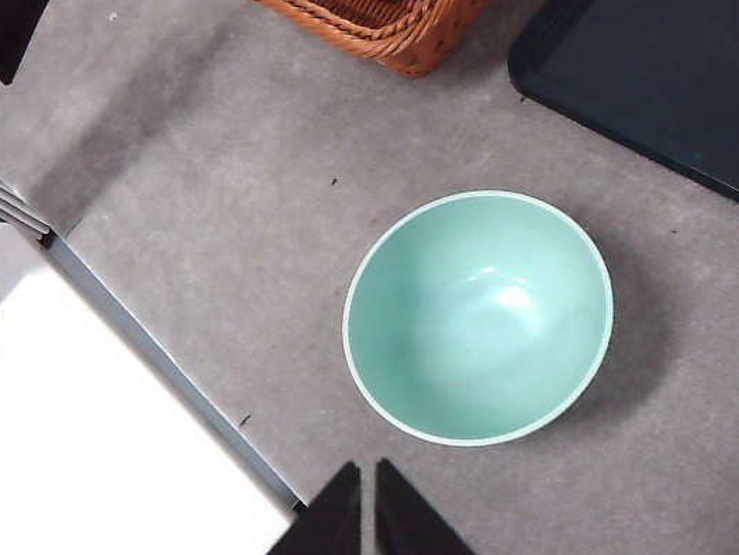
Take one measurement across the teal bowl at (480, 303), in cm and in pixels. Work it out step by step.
Physical size ≈ 12.2 cm
Edge pixels: (382, 414), (573, 223)
Size in the image = √((573 − 382)² + (414 − 223)²) = 270 px
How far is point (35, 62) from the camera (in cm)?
56.4
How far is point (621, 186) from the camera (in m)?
0.332
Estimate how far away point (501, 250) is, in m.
0.322
